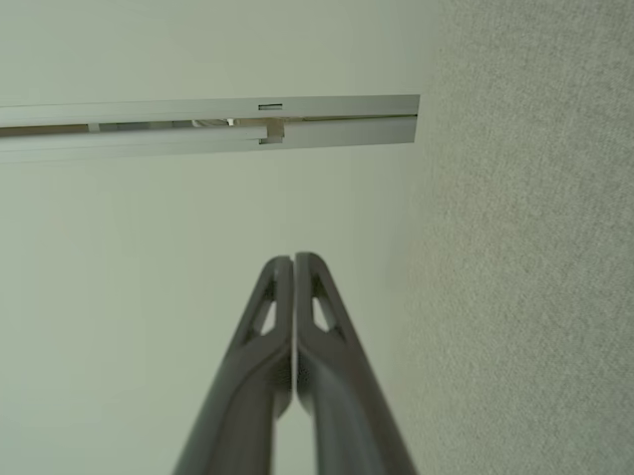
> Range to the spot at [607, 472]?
Estimated at 19.8cm.
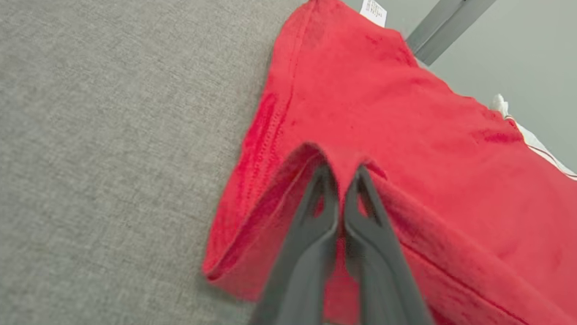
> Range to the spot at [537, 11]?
Estimated at 56.1cm.
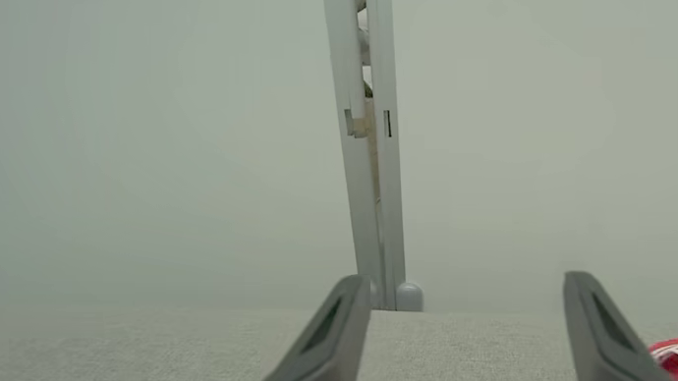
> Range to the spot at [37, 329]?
Estimated at 47.9cm.
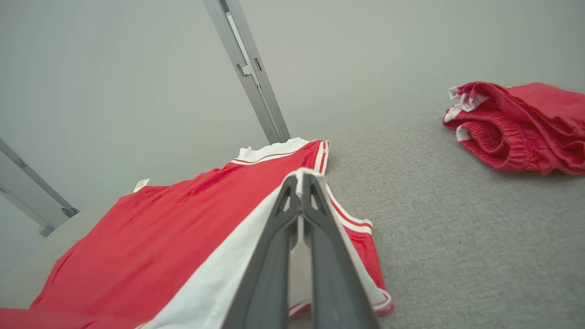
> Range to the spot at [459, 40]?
Estimated at 55.7cm.
